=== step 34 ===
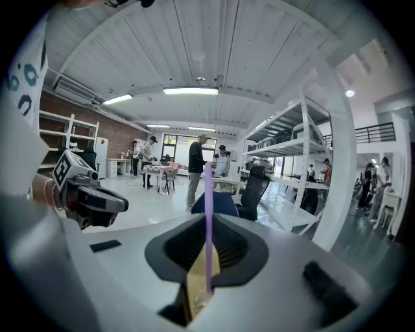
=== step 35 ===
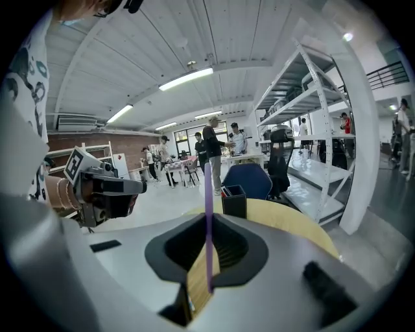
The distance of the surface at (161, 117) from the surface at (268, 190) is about 486 centimetres.
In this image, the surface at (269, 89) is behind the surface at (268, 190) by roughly 41 centimetres.
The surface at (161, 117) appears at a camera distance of 397 centimetres.
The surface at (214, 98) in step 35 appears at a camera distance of 329 centimetres.
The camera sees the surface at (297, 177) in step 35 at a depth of 180 centimetres.
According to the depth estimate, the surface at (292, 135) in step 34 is 96 centimetres from the camera.
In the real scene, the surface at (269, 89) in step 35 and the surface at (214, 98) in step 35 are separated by 257 centimetres, point to point.
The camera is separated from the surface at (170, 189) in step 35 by 297 centimetres.
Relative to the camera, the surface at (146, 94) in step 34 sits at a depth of 202 centimetres.
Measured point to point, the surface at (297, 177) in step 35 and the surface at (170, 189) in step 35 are 350 centimetres apart.
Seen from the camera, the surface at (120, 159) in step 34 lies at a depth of 365 centimetres.
